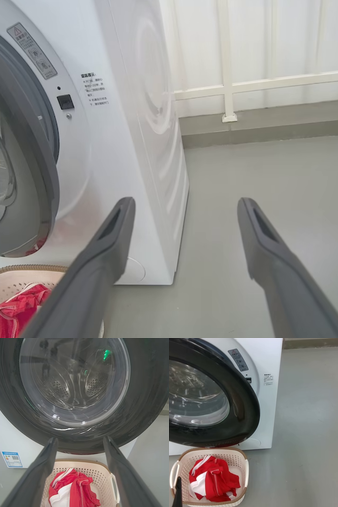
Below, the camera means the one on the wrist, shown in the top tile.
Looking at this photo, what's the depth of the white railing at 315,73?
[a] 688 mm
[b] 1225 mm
[b] 1225 mm
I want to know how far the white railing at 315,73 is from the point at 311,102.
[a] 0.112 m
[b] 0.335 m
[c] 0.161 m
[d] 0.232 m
[c] 0.161 m
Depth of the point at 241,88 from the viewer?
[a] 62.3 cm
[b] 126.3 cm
[b] 126.3 cm
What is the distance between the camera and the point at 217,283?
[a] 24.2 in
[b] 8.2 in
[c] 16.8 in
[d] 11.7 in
[a] 24.2 in
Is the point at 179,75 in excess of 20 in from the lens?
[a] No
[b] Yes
[b] Yes
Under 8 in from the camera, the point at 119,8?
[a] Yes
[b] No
[b] No
